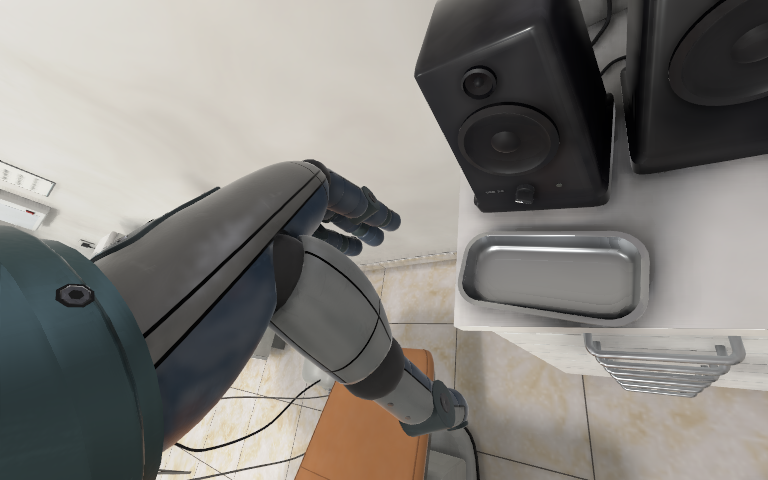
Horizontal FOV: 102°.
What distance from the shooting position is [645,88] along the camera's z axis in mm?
303

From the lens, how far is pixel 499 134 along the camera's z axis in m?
0.354

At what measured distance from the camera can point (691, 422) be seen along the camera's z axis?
857 mm

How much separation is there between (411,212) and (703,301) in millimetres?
936

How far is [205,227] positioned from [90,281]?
0.023m

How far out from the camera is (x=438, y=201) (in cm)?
110.7

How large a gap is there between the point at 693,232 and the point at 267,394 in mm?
2184

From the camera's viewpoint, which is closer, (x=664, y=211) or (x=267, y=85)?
(x=664, y=211)

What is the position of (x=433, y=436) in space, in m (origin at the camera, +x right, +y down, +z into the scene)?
(0.189, 0.749, 1.187)

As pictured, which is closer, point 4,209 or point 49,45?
point 49,45

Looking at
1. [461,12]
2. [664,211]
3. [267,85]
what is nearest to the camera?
[461,12]

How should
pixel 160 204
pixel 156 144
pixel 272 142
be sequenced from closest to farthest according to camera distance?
pixel 272 142, pixel 156 144, pixel 160 204

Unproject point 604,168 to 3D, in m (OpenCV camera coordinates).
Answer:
(0.276, -0.090, 0.390)

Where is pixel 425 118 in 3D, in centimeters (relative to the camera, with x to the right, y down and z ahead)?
(10.3, -30.3, 77.7)

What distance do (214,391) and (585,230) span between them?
1.465 ft

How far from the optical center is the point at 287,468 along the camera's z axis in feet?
5.355

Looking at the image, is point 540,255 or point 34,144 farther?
point 34,144

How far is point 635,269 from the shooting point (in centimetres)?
34.2

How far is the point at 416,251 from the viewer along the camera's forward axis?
1.539 m

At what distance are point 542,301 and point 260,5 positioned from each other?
703 millimetres

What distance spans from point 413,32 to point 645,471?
4.177ft

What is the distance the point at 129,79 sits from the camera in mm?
795

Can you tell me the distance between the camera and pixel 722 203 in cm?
32.7
